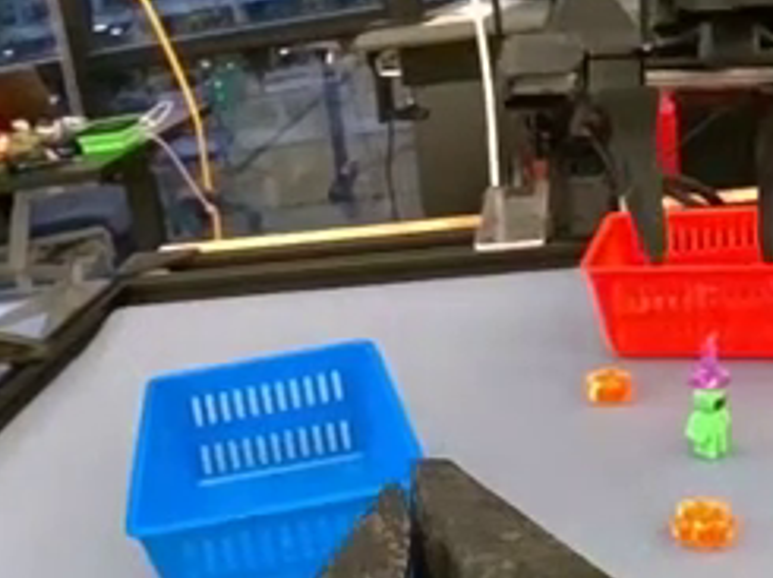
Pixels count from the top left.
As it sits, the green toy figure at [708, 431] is 2.0 cm tall.
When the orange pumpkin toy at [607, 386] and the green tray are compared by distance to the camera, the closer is the orange pumpkin toy.
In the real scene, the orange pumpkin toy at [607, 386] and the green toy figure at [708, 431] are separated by 7.5 cm, point to point.
